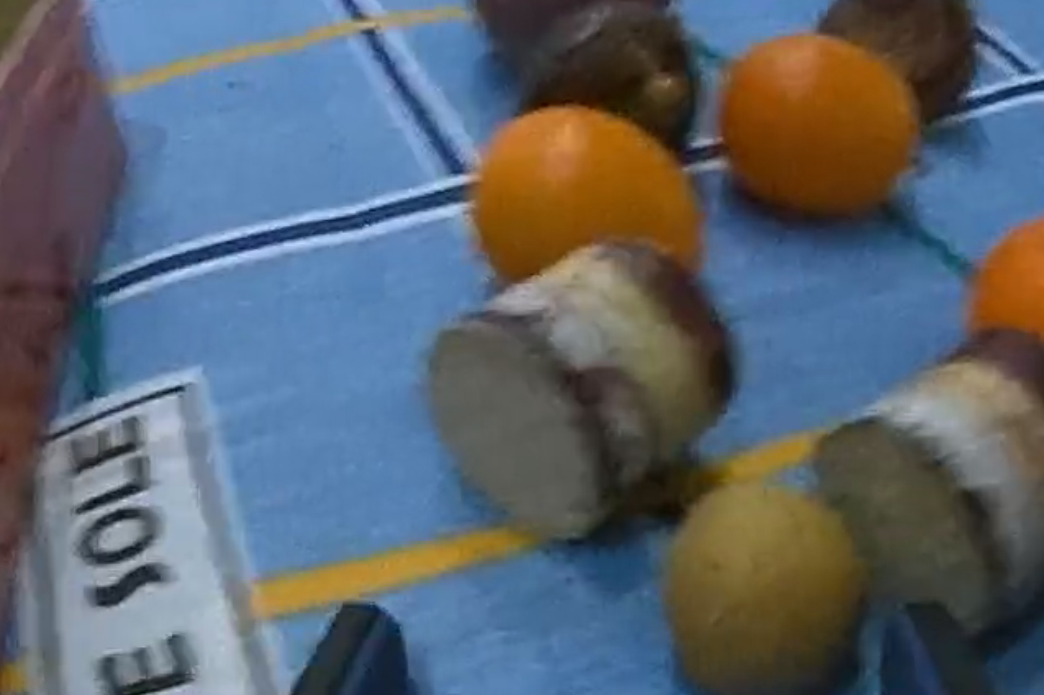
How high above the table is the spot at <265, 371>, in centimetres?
0.0 centimeters
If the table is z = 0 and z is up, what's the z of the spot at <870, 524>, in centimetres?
1.7 centimeters
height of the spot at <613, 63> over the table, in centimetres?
3.0 centimeters
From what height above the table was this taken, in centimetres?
11.6 centimeters
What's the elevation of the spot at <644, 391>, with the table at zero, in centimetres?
2.4 centimeters
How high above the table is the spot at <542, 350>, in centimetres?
2.9 centimeters
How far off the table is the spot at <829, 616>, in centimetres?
1.5 centimeters
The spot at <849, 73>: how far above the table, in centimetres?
2.6 centimeters
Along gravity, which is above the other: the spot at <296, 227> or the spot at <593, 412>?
The spot at <593, 412>
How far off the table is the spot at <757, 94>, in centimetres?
2.2 centimeters
